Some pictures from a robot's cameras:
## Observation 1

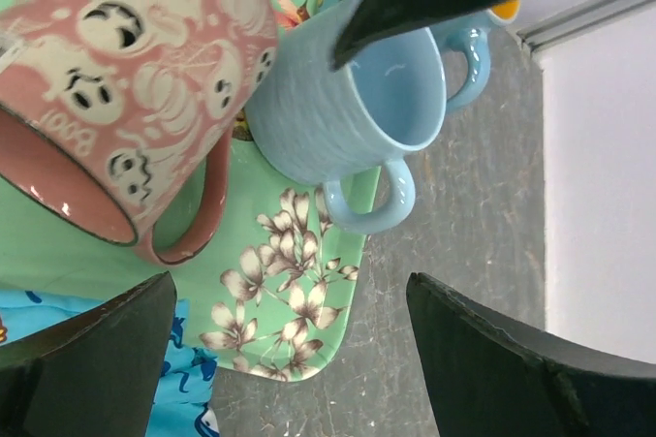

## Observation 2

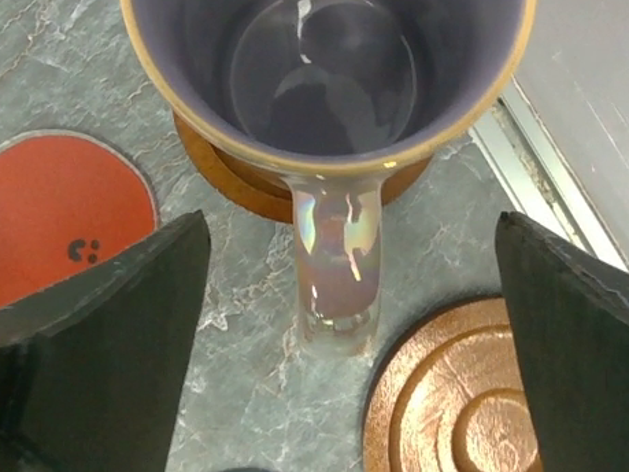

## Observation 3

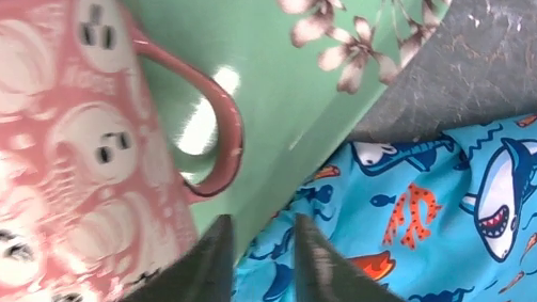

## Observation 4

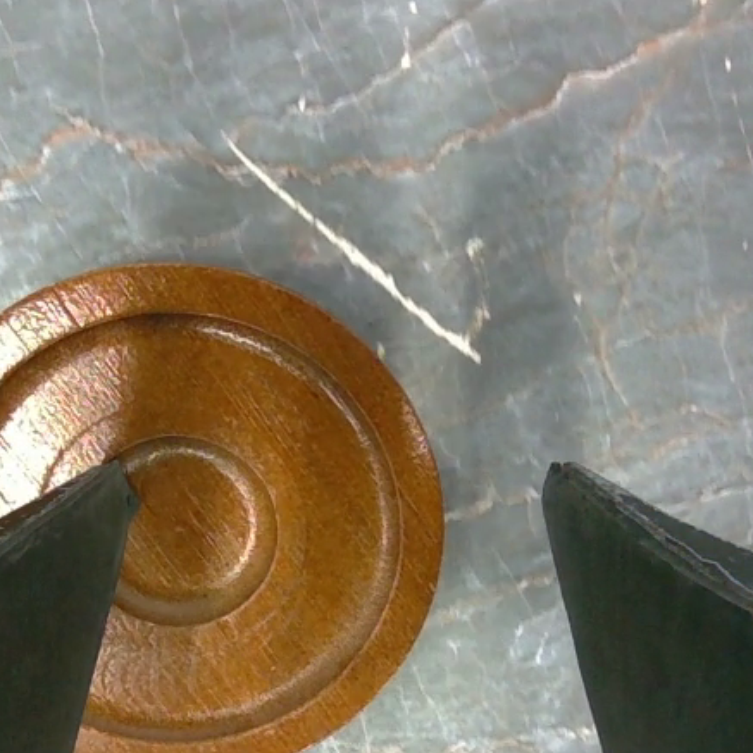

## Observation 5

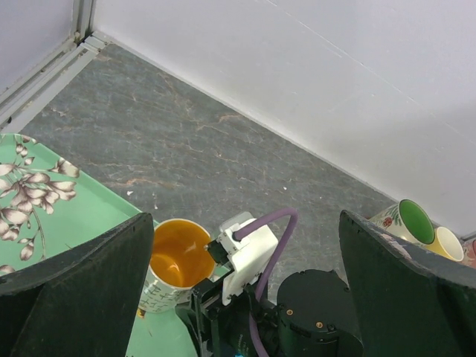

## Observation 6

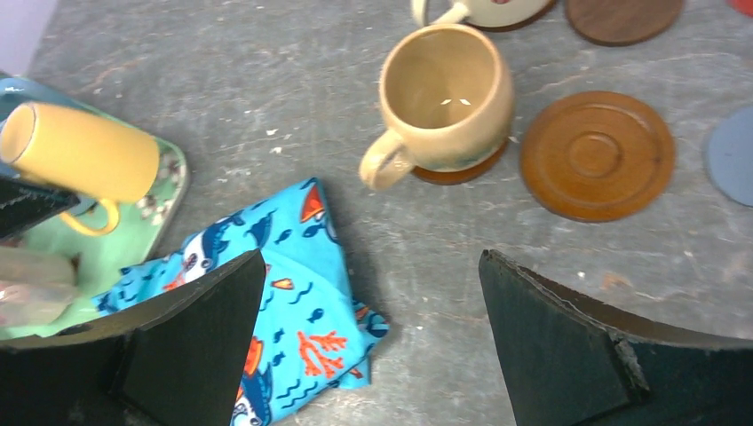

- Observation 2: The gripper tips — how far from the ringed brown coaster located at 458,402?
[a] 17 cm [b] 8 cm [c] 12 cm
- c
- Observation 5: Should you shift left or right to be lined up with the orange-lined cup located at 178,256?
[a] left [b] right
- a
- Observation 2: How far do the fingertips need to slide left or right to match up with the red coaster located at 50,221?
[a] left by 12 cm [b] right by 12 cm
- a
